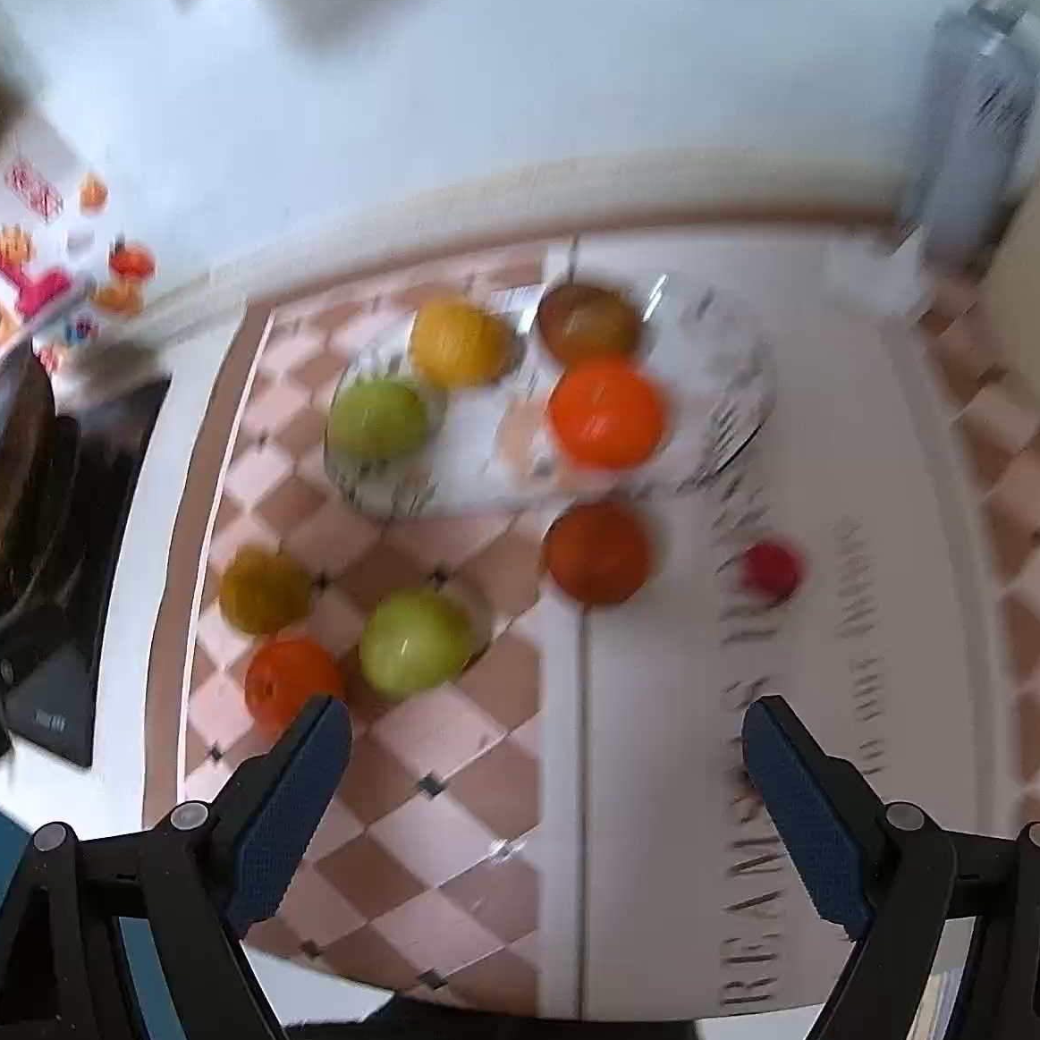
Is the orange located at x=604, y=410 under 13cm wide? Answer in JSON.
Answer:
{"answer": true}
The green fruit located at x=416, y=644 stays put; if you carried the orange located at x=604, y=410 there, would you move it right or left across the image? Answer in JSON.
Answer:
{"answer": "left"}
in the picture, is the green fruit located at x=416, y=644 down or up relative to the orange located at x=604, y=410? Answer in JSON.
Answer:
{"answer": "down"}
